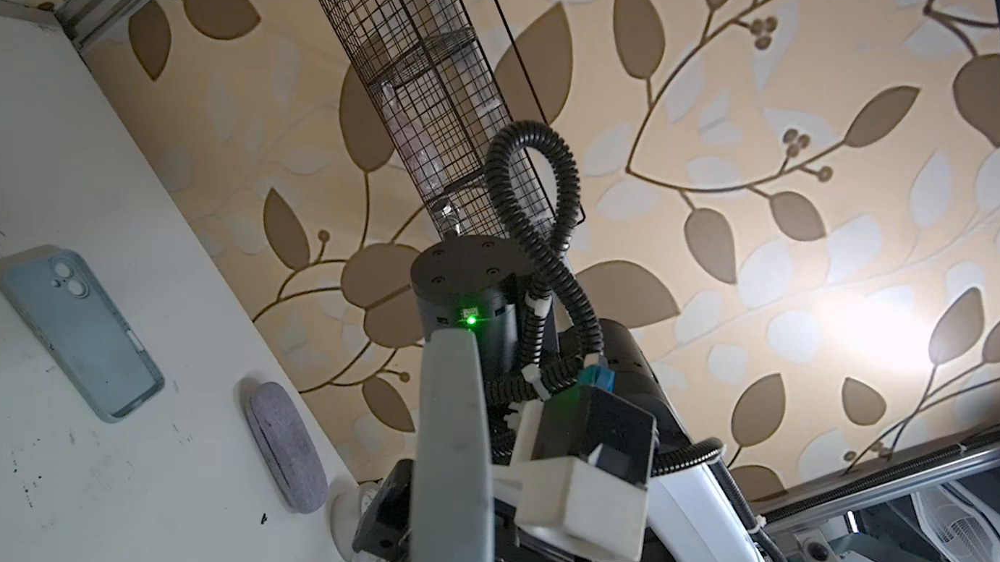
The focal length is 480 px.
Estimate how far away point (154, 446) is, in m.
0.465
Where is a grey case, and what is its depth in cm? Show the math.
Position in the image: (50, 286)
Endpoints: (47, 349), (112, 302)
Size in pixels = √((112 - 47)² + (349 - 302)²) = 80 px
Actual size ≈ 7.4 cm
Distance from the camera = focal length × actual size / size in pixels = 480 × 7.4 / 80 = 44.4 cm
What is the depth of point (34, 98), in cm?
49.5
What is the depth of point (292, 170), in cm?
66.8
